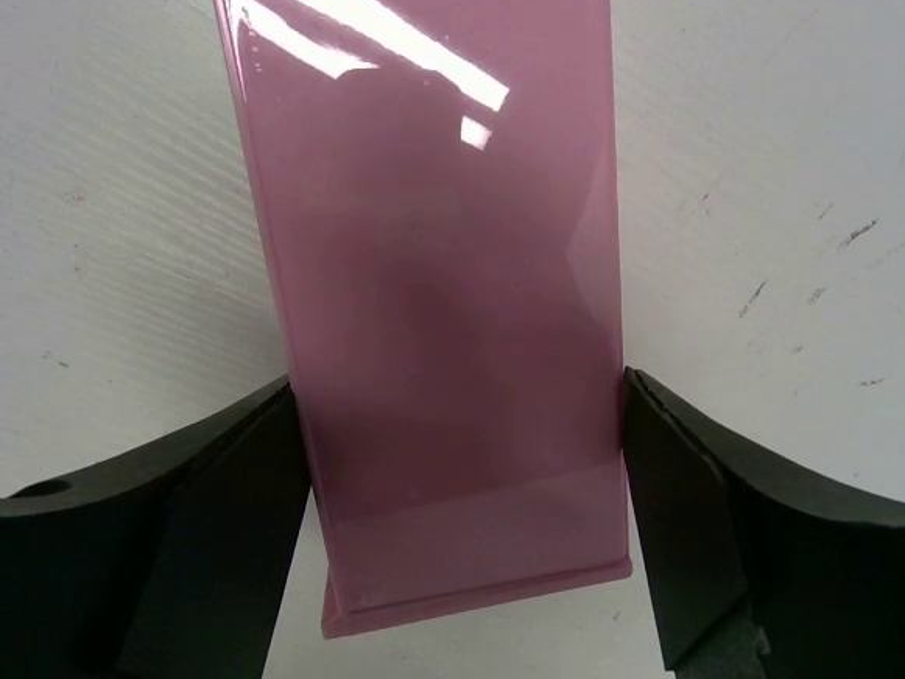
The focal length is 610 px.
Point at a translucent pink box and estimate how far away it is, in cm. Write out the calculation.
Pixel: (424, 75)
Edge pixels: (273, 283), (615, 224)
Apparent span = √((615 − 273)² + (283 − 224)²) = 347 px
Physical span ≈ 7.0 cm
Depth = focal length × physical span / apparent span = 610 × 7.0 / 347 = 12.3 cm
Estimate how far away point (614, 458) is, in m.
0.143
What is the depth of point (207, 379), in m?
0.196
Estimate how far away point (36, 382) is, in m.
0.188
